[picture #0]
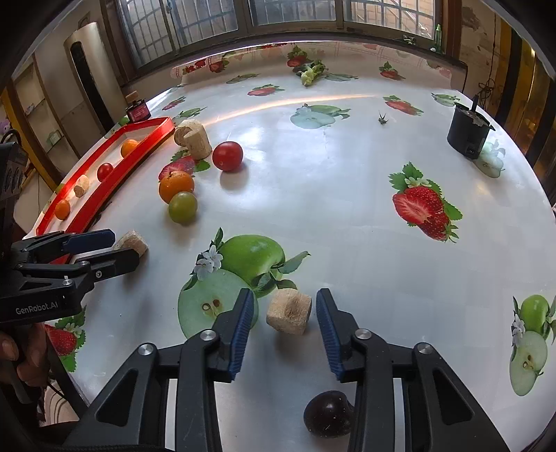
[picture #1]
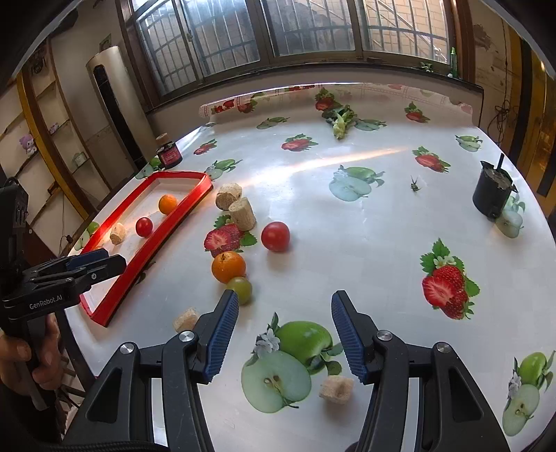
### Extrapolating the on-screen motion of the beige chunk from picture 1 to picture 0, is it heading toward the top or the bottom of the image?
the top

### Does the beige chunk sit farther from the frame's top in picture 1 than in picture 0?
yes

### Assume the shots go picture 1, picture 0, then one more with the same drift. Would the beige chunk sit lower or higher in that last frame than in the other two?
higher

